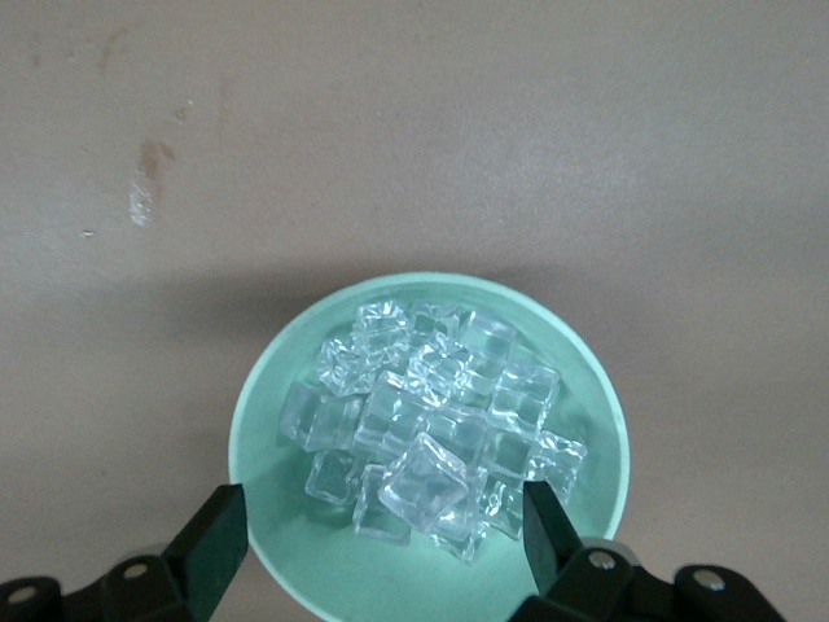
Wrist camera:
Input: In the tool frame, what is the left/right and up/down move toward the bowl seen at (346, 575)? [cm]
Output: left by 1.6 centimeters, then down by 4.5 centimeters
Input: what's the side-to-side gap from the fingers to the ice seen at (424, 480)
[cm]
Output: right by 1.4 centimeters
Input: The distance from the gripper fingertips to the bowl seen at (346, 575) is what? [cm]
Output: 5.4 centimeters
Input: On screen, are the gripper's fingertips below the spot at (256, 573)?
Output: no
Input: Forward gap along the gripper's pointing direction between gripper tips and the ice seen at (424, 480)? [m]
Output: 0.034 meters
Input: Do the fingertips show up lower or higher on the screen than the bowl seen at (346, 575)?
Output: higher
